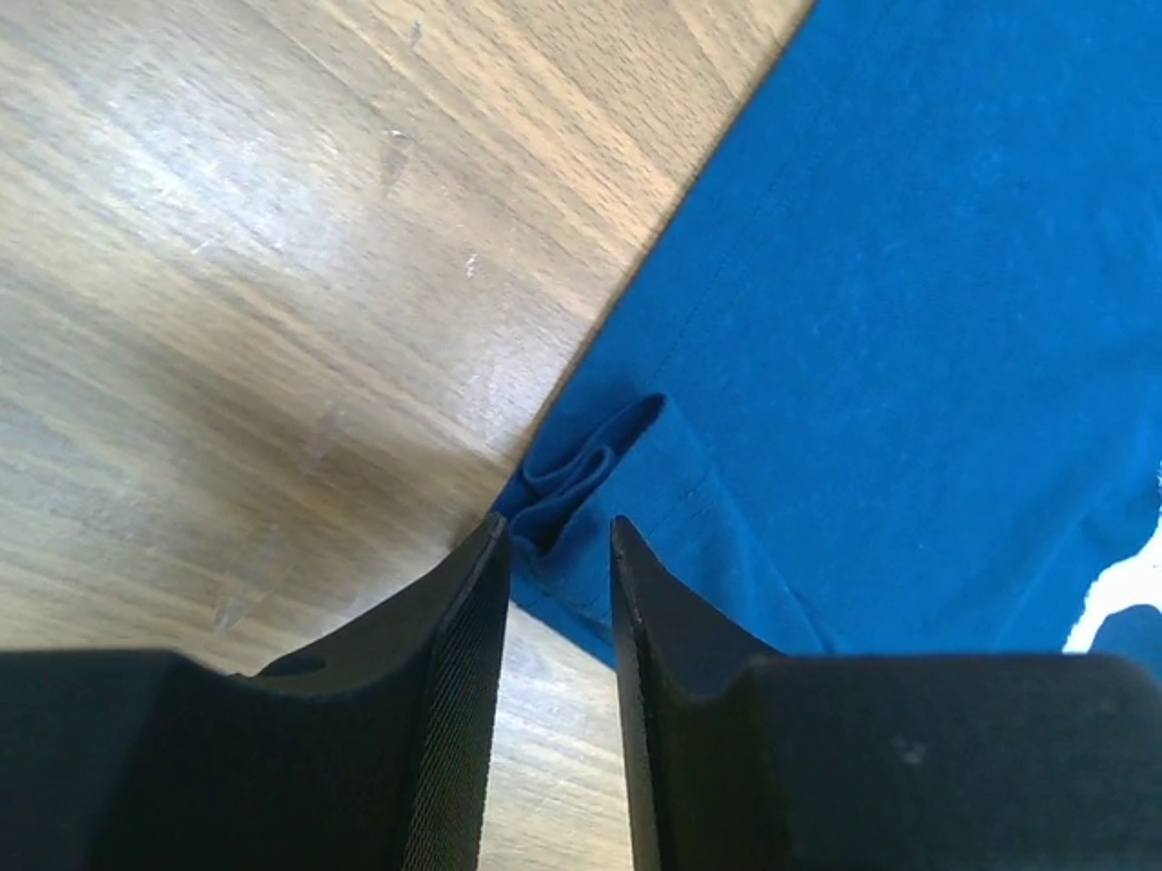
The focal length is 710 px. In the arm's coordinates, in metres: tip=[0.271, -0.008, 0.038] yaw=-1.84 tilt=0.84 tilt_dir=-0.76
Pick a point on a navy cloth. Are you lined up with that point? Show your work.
Navy cloth: pixel (865, 398)
Where the gripper would land, going straight down: (509, 507)
Error right in the picture ~ 0.118 m
Error up in the picture ~ 0.021 m
Picture right, in the arm's axes = (cos(yaw), sin(yaw)) = (cos(-1.84), sin(-1.84)) = (-0.266, -0.964)
Picture up, in the arm's axes = (-sin(yaw), cos(yaw)) = (0.964, -0.266)
Move = error right * picture right + error up * picture up = 0.118 * (-0.266, -0.964) + 0.021 * (0.964, -0.266) = (-0.011, -0.119) m
Target = tip + move = (0.271, -0.008) + (-0.011, -0.119) = (0.260, -0.127) m
Length of the move = sqrt((-0.011)**2 + (-0.119)**2) = 0.120 m
Lined up (within 0.02 m)? 0.120 >= 0.02, so no
